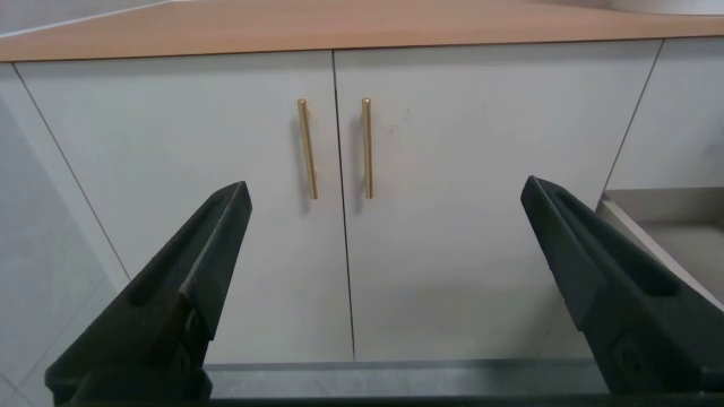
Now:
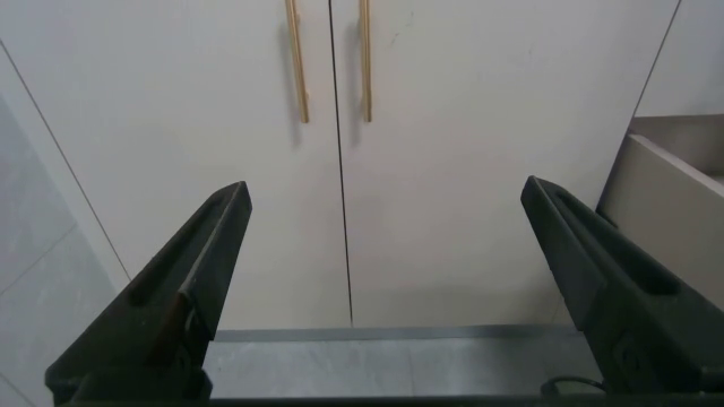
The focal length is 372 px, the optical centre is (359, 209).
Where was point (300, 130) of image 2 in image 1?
[308, 201]
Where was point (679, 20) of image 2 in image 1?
[641, 113]
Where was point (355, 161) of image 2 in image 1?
[358, 224]
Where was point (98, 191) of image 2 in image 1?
[126, 249]
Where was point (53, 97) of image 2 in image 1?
[90, 174]
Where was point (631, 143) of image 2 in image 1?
[602, 207]
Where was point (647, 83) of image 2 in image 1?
[617, 160]
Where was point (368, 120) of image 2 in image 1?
[369, 197]
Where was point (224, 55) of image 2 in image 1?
[242, 142]
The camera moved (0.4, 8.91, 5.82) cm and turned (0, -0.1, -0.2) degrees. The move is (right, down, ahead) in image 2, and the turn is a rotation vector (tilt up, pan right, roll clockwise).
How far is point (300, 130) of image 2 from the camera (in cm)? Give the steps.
Match in image 1: (308, 201)
Lens distortion: small
Without the rotation = (308, 201) rotated by (0, 0.1, 0.2) degrees = (309, 201)
Parallax in y = 201 - 130 = 71 px
Pixels from centre = 201 - 209 = -8 px
Depth = (focal length * move down - pixels from centre * move ahead) / parallax = (372 * 8.91 - (-8) * 5.82) / 71 = (3314.52 - (-46.56)) / 71 = 3361.08 / 71 = 47.3 cm
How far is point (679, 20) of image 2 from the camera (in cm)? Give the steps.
Match in image 1: (641, 113)
Lens distortion: small
Without the rotation = (641, 113) rotated by (0, 0.1, 0.2) degrees = (642, 114)
Parallax in y = 114 - 20 = 94 px
Pixels from centre = 114 - 209 = -95 px
Depth = (focal length * move down - pixels from centre * move ahead) / parallax = (372 * 8.91 - (-95) * 5.82) / 94 = (3314.52 - (-552.9)) / 94 = 3867.42 / 94 = 41.1 cm
